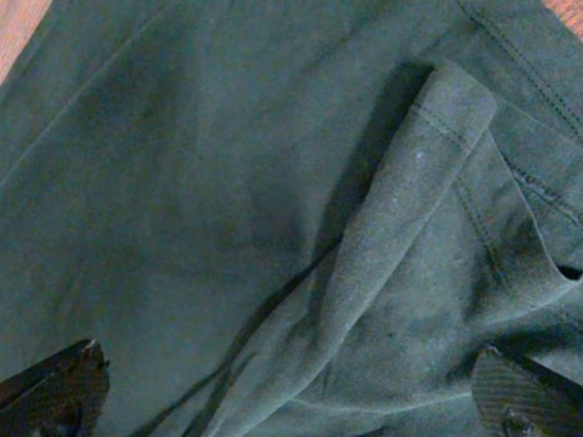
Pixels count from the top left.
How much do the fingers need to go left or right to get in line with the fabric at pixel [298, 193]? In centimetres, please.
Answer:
0.3 cm to the right
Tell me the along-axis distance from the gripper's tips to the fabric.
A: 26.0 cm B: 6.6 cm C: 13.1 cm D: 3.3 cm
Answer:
C
